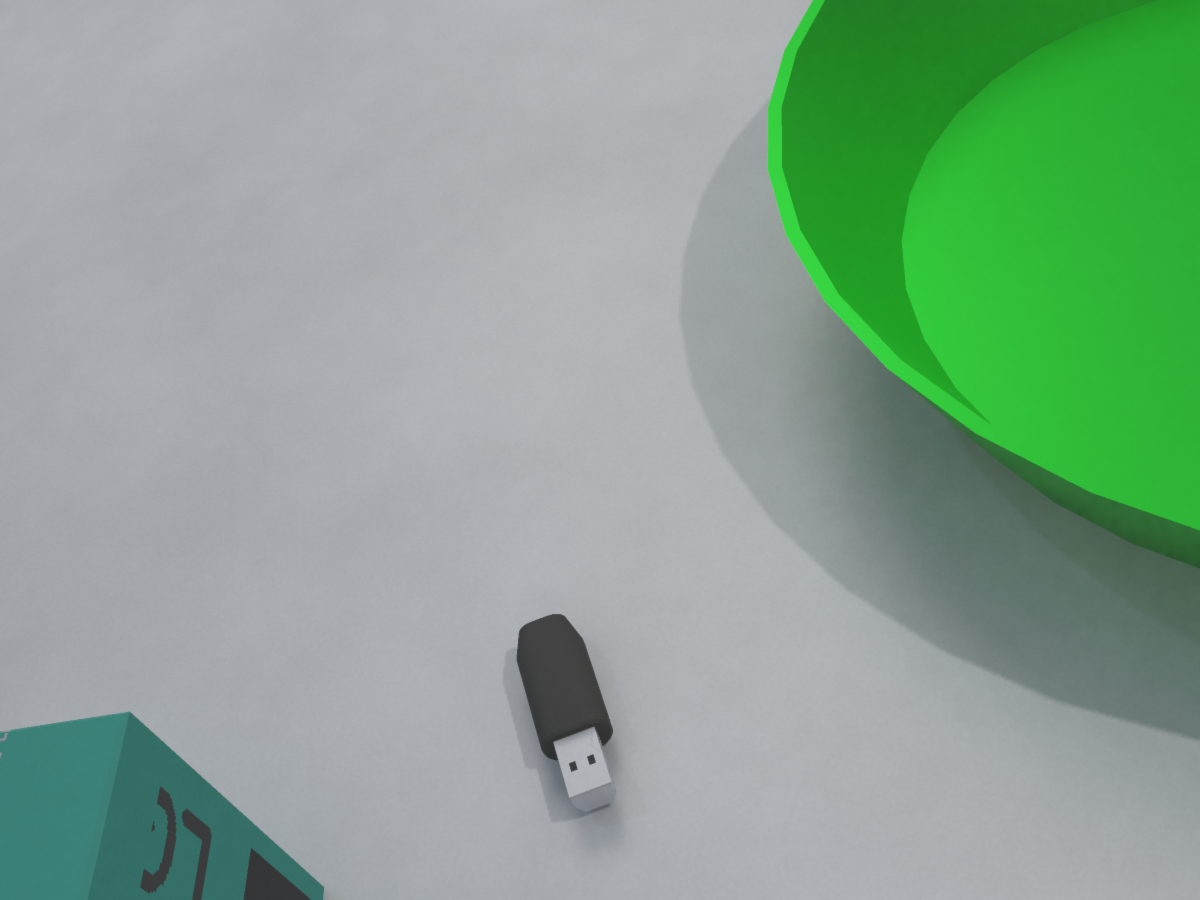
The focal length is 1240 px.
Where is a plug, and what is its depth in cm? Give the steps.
Location: (567, 707)
Endpoints: (538, 619), (599, 806)
Span in pixels = sqrt((599 - 538)^2 + (806 - 619)^2) = 197 px
True span ≈ 3.9 cm
Depth = focal length * true span / span in pixels = 1240 * 3.9 / 197 = 24.5 cm
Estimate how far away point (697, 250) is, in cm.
31.6
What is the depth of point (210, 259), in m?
0.360
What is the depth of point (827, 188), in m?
0.274
